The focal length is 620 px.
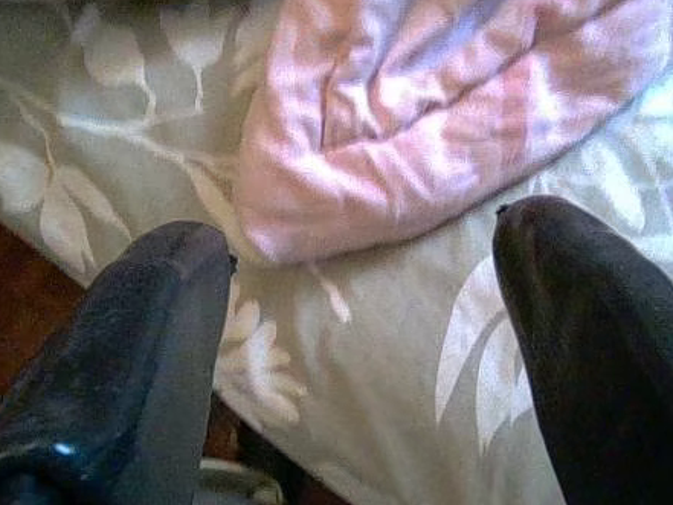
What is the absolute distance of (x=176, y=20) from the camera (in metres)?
0.258

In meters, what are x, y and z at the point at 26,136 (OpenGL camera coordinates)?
(-0.140, 0.052, -0.284)

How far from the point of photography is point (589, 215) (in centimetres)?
8.8

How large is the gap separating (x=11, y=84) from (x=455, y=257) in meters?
0.206

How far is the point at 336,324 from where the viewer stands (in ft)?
0.862

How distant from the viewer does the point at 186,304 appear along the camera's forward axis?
7.4cm

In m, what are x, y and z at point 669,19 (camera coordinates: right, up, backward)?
(0.125, 0.088, -0.231)

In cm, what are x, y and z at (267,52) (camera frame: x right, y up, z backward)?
(-2.5, 7.3, -23.0)

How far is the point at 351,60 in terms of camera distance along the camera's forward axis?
216 mm

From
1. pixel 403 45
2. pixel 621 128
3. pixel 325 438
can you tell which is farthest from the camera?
pixel 325 438

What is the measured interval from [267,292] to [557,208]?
0.623 ft

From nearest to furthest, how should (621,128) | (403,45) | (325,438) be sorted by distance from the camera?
(403,45) → (621,128) → (325,438)

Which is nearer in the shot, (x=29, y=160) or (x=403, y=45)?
(x=403, y=45)

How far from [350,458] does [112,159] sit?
172 millimetres

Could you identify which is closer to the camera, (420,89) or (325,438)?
(420,89)

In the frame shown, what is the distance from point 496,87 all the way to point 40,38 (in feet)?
0.623

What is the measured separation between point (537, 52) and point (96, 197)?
0.196 meters

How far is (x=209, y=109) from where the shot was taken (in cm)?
25.6

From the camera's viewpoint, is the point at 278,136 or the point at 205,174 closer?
the point at 278,136

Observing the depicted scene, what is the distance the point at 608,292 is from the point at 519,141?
0.577 feet

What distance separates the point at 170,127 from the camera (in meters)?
0.262

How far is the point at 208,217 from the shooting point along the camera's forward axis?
0.264 metres

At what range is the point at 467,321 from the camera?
248 millimetres
